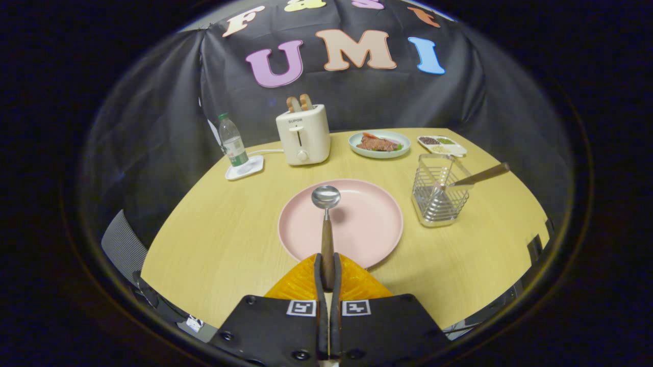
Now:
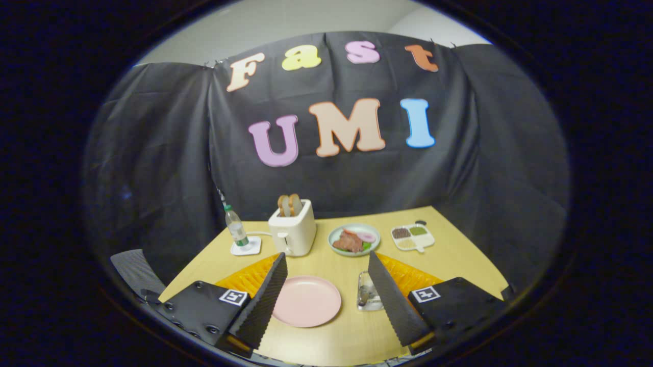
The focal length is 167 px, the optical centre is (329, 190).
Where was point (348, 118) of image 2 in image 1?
[357, 42]
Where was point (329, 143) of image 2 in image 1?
[338, 60]
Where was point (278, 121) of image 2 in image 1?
[281, 46]
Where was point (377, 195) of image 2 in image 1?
[391, 114]
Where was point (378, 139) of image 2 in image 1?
[389, 61]
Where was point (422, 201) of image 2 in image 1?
[438, 122]
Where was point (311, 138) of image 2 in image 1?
[318, 57]
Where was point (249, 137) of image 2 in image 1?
[247, 66]
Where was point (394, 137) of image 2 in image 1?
[404, 62]
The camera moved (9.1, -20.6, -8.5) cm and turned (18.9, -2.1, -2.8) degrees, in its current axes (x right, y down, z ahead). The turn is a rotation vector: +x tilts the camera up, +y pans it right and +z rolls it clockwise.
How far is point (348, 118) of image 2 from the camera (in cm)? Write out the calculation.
In image 1: (357, 42)
Lens distortion: too large to triangulate
Depth by eye ≈ 76.2 cm
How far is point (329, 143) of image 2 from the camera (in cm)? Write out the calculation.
In image 1: (338, 60)
Lens distortion: too large to triangulate
Depth by eye ≈ 81.7 cm
